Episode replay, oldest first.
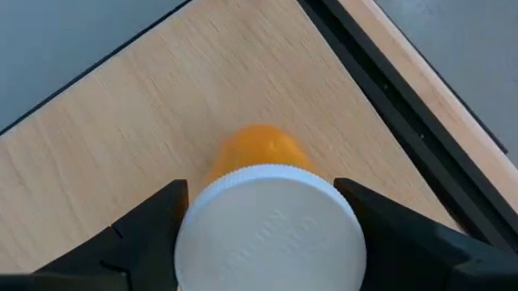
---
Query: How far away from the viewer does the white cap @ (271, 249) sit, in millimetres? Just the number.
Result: 84
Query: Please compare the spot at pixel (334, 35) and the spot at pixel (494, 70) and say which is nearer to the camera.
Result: spot at pixel (334, 35)
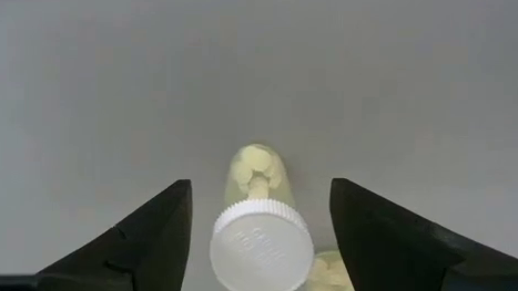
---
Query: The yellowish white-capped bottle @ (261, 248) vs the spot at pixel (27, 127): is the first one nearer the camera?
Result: Yep.
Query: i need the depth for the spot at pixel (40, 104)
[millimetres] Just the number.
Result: 140
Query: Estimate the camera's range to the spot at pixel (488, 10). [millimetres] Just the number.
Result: 133
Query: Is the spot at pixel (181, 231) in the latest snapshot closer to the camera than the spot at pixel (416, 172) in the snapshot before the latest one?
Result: Yep.
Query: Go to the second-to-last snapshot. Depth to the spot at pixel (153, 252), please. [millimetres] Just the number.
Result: 71
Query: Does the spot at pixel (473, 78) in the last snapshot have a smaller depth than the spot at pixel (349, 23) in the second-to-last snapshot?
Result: Yep.
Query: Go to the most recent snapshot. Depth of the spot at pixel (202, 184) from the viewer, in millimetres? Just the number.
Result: 152
